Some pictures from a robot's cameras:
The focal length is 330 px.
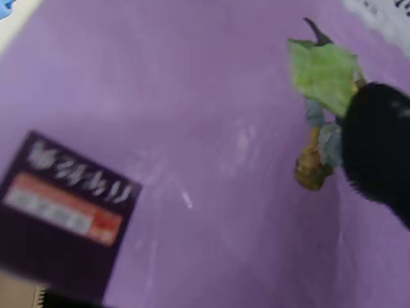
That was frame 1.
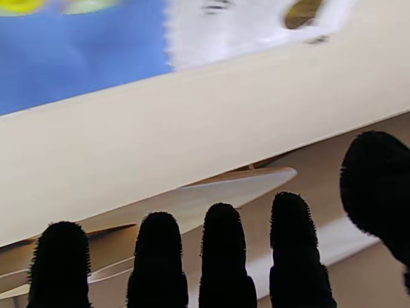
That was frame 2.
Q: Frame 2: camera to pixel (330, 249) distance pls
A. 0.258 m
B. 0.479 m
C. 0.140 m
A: B
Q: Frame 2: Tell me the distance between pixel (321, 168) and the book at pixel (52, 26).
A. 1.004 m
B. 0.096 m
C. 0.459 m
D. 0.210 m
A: C
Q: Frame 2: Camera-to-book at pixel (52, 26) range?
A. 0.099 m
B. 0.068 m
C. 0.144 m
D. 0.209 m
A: C
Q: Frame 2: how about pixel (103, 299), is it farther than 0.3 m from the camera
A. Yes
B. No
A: A
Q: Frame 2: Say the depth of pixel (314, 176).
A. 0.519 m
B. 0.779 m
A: A
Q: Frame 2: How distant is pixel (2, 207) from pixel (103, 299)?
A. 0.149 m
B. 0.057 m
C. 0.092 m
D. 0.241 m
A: D
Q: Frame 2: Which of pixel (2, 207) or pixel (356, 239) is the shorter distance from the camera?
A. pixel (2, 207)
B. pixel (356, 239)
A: A
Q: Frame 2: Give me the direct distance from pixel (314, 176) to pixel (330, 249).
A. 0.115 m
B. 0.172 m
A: A
